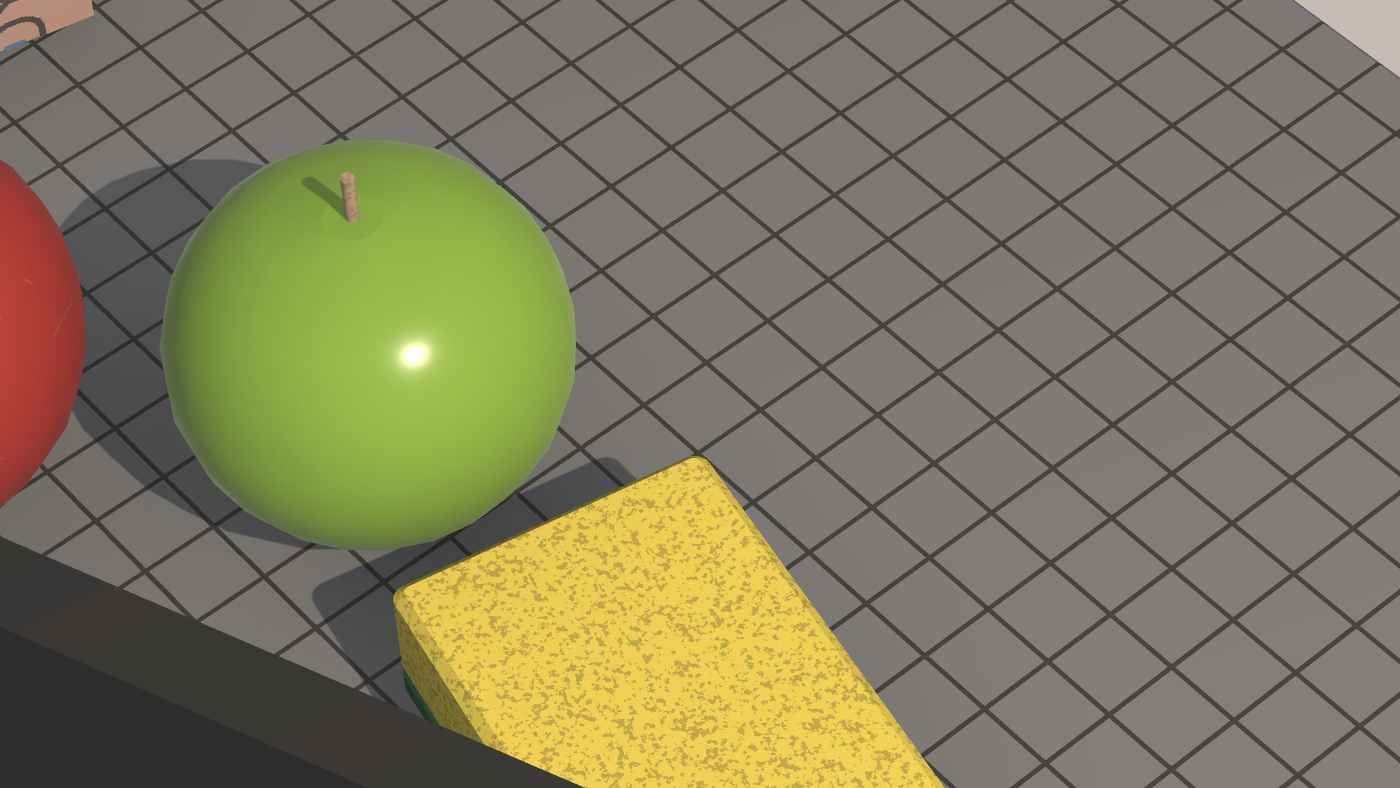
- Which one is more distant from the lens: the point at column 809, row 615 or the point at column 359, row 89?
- The point at column 359, row 89
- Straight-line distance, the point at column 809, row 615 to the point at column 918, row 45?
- 167 millimetres
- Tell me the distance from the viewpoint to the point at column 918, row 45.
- 833 millimetres
